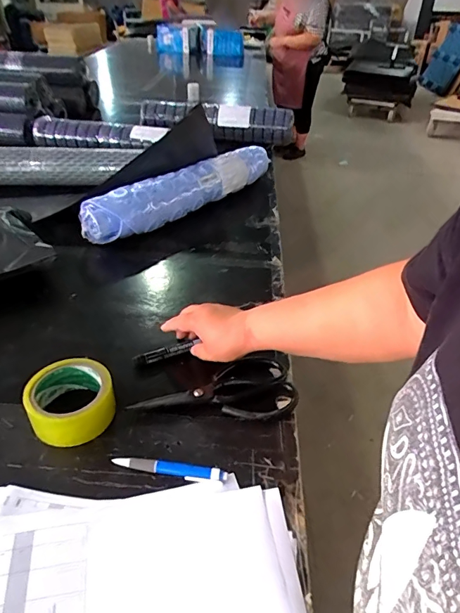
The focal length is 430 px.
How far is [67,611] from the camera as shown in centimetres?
36.2

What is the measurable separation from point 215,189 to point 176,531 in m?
0.745

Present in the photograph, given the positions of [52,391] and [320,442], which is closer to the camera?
[52,391]

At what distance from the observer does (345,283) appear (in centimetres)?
48.4

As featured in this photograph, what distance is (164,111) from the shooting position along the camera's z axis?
1410 millimetres

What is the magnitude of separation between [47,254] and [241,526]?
0.543 meters

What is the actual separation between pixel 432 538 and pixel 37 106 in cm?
152.8

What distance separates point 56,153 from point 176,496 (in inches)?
34.94

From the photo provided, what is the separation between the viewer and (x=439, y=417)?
230 mm

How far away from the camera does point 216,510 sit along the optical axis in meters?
0.438

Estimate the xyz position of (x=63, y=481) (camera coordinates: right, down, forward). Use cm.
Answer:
(-17.7, 18.7, 45.7)

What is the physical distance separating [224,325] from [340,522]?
0.996 m

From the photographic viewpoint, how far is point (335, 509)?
1290 mm

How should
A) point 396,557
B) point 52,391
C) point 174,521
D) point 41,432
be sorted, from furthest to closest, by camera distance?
1. point 52,391
2. point 41,432
3. point 174,521
4. point 396,557

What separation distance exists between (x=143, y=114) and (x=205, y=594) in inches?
55.80

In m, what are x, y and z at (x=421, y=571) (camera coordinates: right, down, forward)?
(0.086, 0.120, 0.193)

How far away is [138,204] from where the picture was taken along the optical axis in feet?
2.781

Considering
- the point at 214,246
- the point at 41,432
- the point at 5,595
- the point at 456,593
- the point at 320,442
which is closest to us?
the point at 456,593

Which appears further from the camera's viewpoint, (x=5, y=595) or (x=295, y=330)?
(x=295, y=330)

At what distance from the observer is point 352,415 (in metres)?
1.495

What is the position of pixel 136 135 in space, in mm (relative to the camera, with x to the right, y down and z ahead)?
(-264, -481, 1206)

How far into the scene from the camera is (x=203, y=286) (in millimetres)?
757

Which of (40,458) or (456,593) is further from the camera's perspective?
(40,458)
